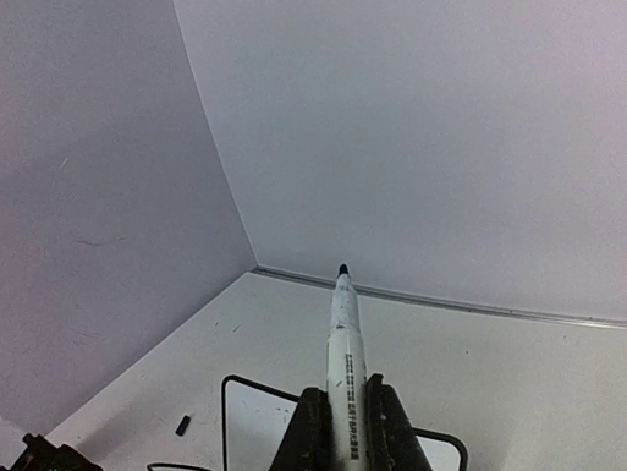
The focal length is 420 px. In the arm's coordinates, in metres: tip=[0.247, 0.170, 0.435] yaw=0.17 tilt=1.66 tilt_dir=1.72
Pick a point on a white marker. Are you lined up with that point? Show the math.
White marker: pixel (346, 352)
Spot straight below the gripper: (355, 405)
Offset right in the picture ≈ 0.000 m
Offset up in the picture ≈ 0.011 m
Picture right, in the arm's axes = (cos(yaw), sin(yaw)) = (cos(0.17), sin(0.17)) = (0.986, 0.169)
Picture up, in the arm's axes = (-sin(yaw), cos(yaw)) = (-0.169, 0.986)
Move = offset right × picture right + offset up × picture up = 0.000 × (0.986, 0.169) + 0.011 × (-0.169, 0.986) = (-0.002, 0.011) m
Goal = tip + move = (0.247, 0.170) + (-0.002, 0.011) = (0.245, 0.181) m
Distance to move = √((-0.002)² + 0.011²) = 0.011 m
Lined up (within 0.02 m)? 0.011 < 0.02, so yes
